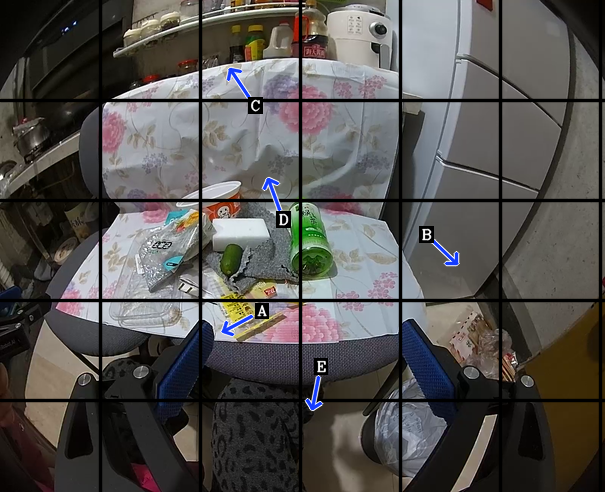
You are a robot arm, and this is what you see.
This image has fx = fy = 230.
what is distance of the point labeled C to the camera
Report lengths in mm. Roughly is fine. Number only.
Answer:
358
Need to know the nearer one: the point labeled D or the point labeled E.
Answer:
point labeled E
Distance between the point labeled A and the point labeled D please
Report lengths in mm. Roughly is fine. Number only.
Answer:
346
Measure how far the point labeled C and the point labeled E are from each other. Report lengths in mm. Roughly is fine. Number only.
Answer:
717
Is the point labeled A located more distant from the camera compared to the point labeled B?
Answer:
no
